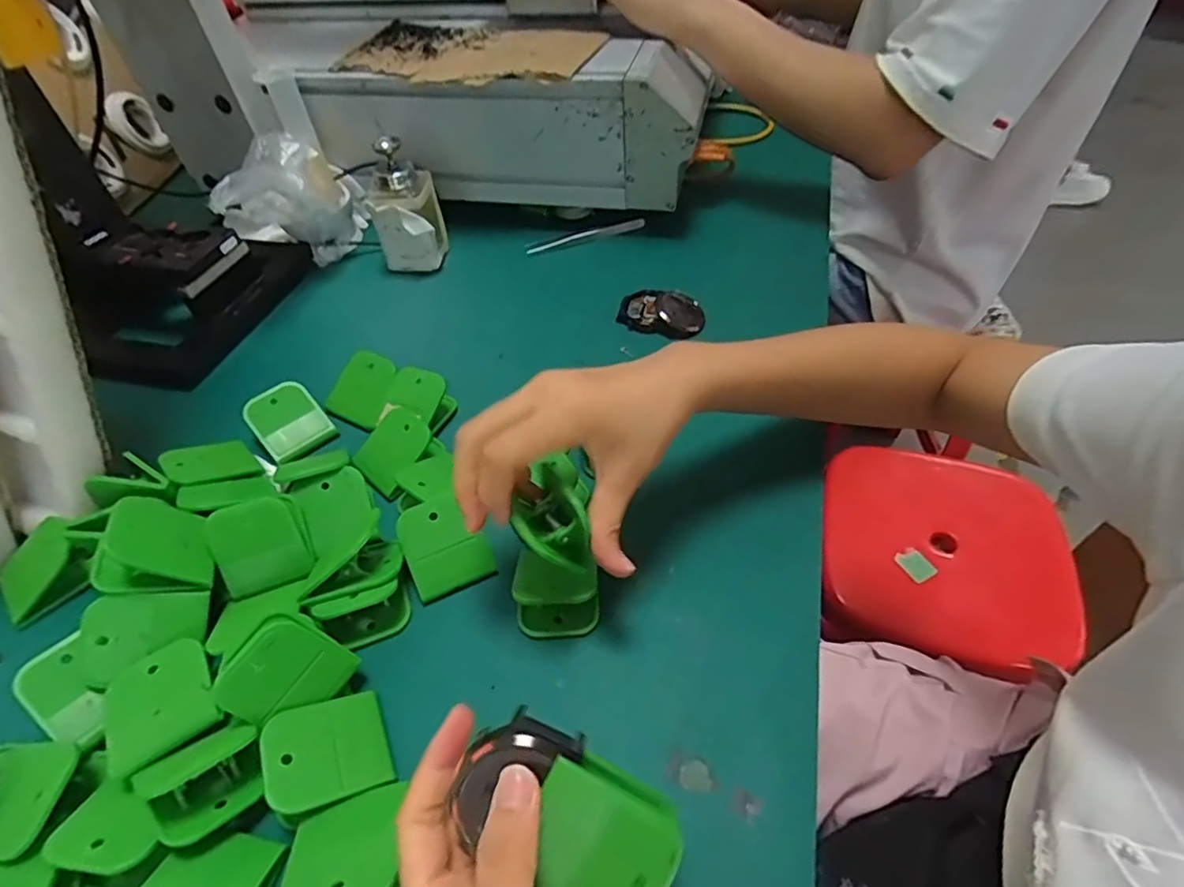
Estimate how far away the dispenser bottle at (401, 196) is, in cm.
56.5
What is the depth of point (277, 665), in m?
0.286
